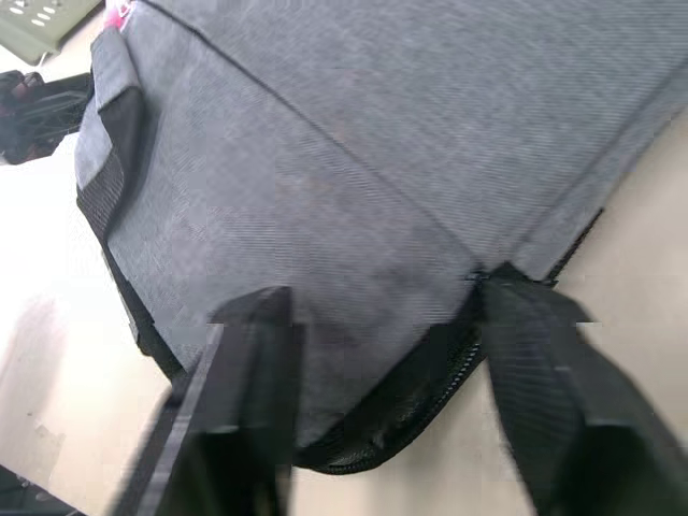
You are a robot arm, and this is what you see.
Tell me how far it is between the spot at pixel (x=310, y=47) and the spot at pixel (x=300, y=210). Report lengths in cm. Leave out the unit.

4.4

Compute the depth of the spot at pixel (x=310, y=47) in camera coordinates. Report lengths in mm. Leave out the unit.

112

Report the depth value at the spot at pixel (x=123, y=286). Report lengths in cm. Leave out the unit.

14.5

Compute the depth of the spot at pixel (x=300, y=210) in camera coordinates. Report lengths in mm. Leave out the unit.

107

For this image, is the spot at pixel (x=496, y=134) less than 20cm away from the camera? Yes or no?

Yes

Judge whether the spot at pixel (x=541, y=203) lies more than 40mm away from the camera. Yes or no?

Yes

